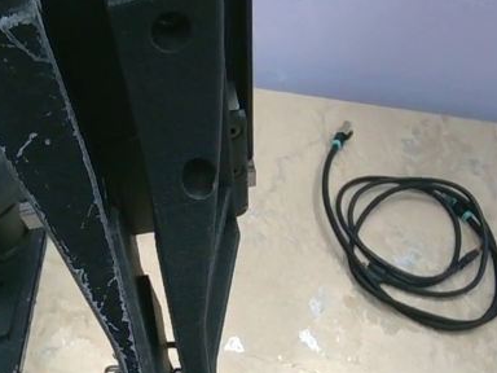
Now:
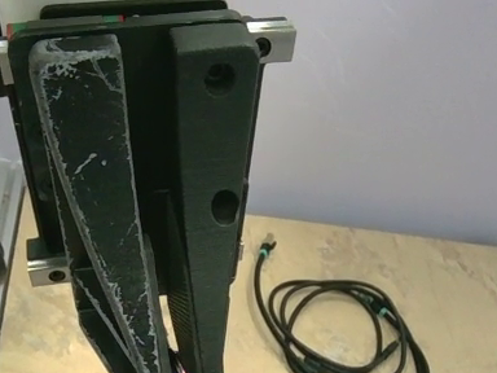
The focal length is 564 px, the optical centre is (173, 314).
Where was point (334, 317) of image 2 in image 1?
[409, 219]
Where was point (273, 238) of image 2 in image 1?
[350, 127]
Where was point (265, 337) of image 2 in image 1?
[328, 239]
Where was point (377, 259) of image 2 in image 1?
[469, 153]
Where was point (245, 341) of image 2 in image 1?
[305, 242]
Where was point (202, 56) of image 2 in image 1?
moved
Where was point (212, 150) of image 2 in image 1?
moved
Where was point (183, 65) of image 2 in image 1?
moved
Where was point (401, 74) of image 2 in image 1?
out of view
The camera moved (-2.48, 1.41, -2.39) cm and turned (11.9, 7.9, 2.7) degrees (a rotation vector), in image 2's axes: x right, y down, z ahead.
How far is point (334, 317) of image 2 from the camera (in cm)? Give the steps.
Same point in image 1: (409, 219)
Lens distortion: small
With the camera's turn undone = (409, 219) rotated by (-11.9, -7.9, -2.7) degrees = (318, 330)
Shift in x = 318 − 334 = -16 px
Pixels from centre = 318 − 173 = 145 px
Depth = (focal length × move right − pixels from centre × move ahead) ÷ shift = (564 × (-2.48) − 145 × (-2.39)) ÷ (-16) = (-1398.72 − (-346.55)) ÷ (-16) = -1052.17 ÷ (-16) = 65.8 cm
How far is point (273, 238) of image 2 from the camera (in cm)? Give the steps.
Same point in image 1: (350, 127)
Lens distortion: small
With the camera's turn undone = (350, 127) rotated by (-11.9, -7.9, -2.7) degrees = (256, 248)
Shift in x = 256 − 273 = -17 px
Pixels from centre = 256 − 173 = 83 px
Depth = (focal length × move right − pixels from centre × move ahead) ÷ shift = (564 × (-2.48) − 83 × (-2.39)) ÷ (-17) = (-1398.72 − (-198.37)) ÷ (-17) = -1200.35 ÷ (-17) = 70.6 cm
